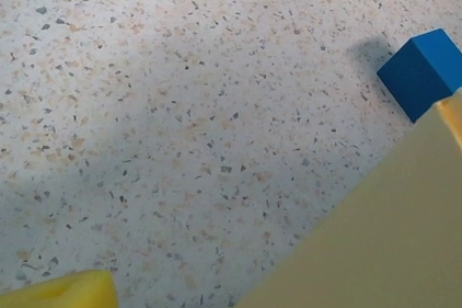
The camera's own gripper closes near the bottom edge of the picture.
The small cube lies ahead of the gripper tips, along the gripper axis, by 5.9 in.
For alignment with the small cube, the direction of travel is right.
